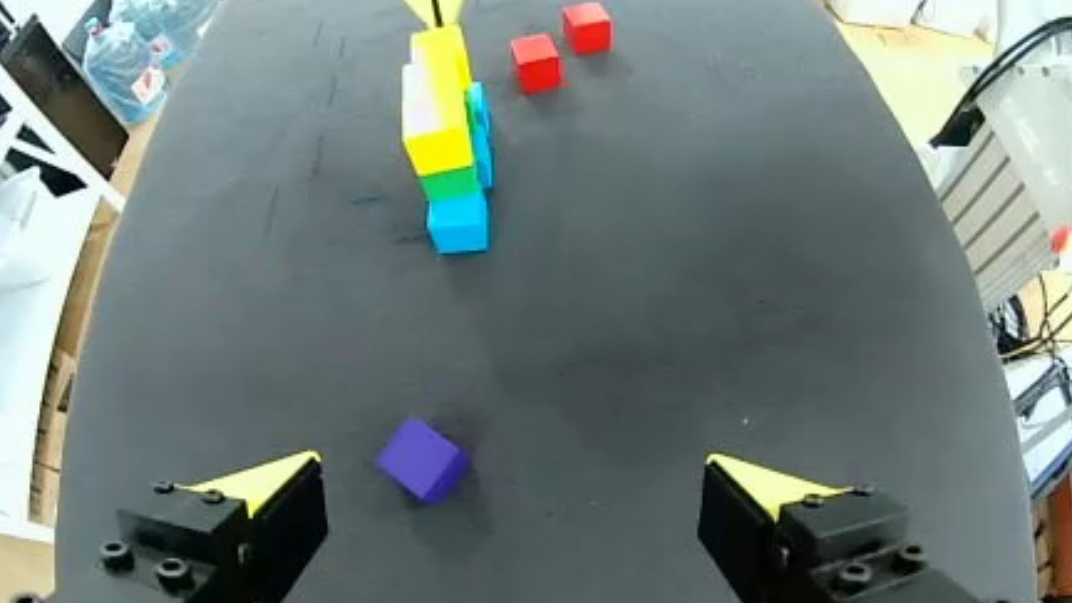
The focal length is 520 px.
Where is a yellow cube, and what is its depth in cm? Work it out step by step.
Pixel: (433, 117)
Edge pixels: (402, 123), (463, 110)
Size in pixels = sqrt((463 - 402)^2 + (123 - 110)^2) = 62 px
Actual size: about 3.2 cm
Distance = focal length * actual size / size in pixels = 520 * 3.2 / 62 = 26.8 cm
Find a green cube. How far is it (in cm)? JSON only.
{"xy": [450, 184], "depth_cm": 28.5}
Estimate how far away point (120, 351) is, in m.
0.318
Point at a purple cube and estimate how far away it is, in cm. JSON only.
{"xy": [423, 460], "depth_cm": 23.6}
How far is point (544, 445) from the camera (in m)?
0.259
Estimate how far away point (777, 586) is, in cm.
6.6
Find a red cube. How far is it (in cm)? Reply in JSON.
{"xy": [539, 68], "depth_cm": 36.0}
